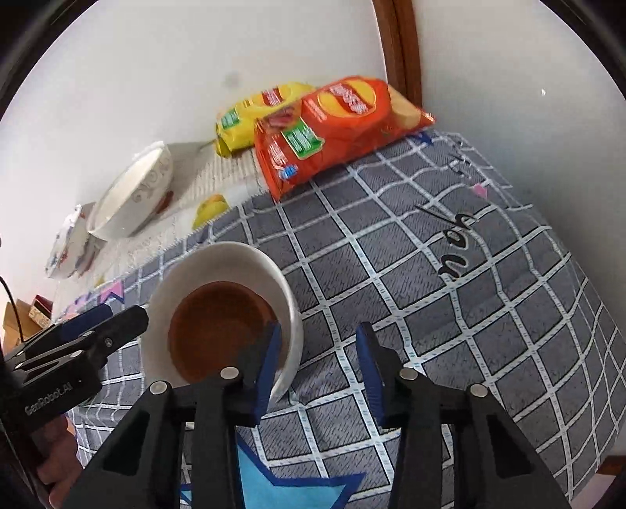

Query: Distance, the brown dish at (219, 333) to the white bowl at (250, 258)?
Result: 2.0 inches
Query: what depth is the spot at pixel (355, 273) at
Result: 7.1 inches
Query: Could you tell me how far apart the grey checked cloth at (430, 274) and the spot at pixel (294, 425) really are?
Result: 5.5 inches
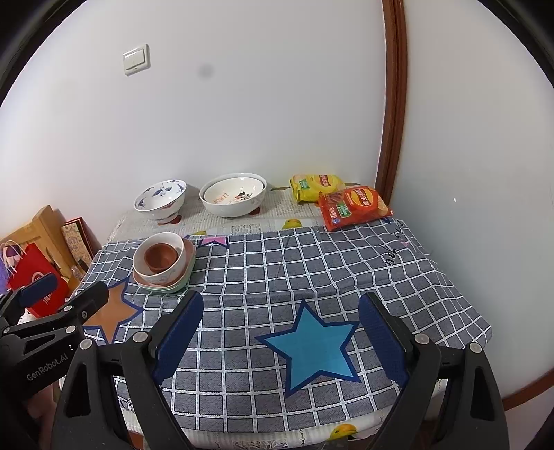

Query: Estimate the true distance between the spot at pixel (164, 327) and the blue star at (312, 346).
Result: 11.3 inches
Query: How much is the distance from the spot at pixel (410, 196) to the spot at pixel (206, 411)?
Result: 30.7 inches
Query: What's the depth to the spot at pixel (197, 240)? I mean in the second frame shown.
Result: 20.0 inches
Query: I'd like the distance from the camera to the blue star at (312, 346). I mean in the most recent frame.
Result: 12.1 inches
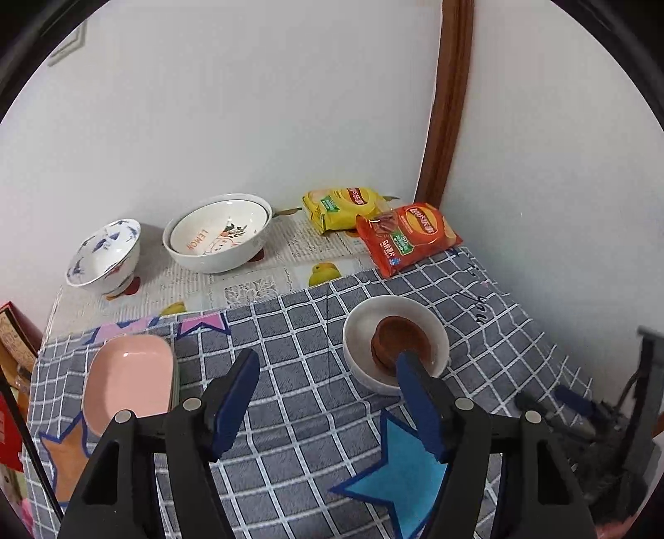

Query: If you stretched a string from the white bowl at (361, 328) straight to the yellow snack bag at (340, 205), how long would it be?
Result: 10.6 inches
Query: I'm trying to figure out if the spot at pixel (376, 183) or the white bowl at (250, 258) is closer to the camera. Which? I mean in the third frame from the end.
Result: the white bowl at (250, 258)
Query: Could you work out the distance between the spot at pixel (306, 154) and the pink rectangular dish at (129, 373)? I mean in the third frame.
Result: 19.8 inches
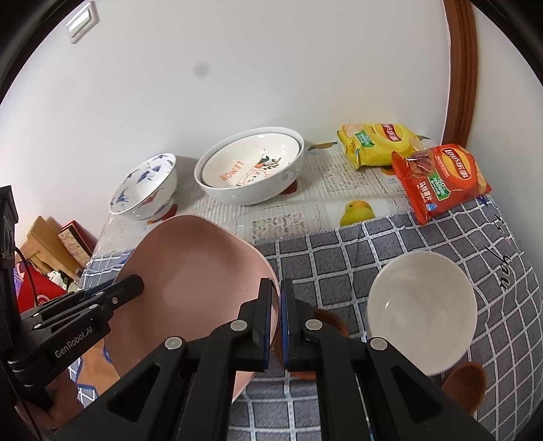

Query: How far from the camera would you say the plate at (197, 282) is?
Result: 6.3 inches
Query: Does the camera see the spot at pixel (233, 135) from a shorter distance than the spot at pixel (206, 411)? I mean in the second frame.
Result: no
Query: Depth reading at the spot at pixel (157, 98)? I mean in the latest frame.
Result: 12.6 inches
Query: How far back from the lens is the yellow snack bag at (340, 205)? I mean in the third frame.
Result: 18.4 inches
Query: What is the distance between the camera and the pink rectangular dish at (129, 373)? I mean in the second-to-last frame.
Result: 9.7 inches
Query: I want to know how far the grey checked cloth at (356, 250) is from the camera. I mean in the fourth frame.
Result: 9.9 inches
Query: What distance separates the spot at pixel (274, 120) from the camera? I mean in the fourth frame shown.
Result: 15.5 inches
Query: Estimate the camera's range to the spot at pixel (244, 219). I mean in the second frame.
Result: 22.6 inches
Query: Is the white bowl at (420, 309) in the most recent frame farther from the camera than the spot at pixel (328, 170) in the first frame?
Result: no
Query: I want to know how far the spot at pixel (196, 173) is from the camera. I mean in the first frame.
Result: 12.9 inches
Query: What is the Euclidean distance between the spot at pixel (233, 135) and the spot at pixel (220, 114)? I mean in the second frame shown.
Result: 3.2 inches
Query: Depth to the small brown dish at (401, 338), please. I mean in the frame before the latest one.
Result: 11.0 inches
